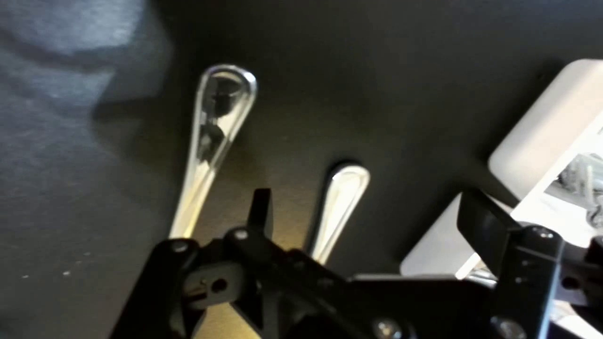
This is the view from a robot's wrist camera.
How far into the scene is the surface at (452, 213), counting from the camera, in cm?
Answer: Around 21 cm.
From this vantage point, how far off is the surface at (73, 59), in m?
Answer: Around 0.12 m.
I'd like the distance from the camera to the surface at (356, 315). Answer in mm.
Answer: Around 72 mm.
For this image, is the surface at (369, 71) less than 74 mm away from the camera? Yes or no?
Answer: No.
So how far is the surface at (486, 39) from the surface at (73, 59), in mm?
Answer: Around 184 mm.
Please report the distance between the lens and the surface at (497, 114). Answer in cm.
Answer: Around 20 cm.
